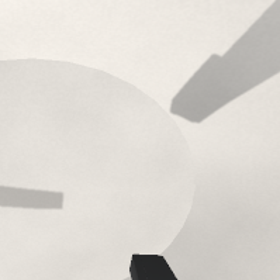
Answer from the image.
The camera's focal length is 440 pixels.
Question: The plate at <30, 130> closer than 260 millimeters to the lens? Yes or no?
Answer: yes

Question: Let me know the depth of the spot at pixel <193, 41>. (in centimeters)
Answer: around 10.6 centimeters

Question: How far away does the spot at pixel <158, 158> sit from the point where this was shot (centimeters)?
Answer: around 13.6 centimeters

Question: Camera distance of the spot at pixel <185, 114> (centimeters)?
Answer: around 12.7 centimeters

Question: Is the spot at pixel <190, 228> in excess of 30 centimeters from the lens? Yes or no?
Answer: no

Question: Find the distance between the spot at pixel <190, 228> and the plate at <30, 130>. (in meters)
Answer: around 0.067 meters

